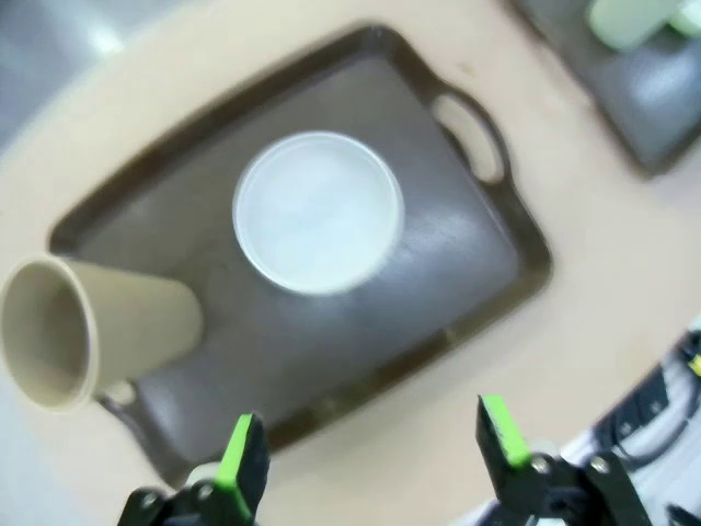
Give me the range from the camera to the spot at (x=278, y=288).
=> Roughly 32.3 centimeters from the viewpoint.
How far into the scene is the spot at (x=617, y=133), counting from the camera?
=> The camera is 32.1 centimeters from the spot at (x=617, y=133).
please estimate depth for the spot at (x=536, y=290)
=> About 29.2 centimeters.
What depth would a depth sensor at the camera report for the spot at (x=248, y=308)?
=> The depth is 32.4 centimeters.
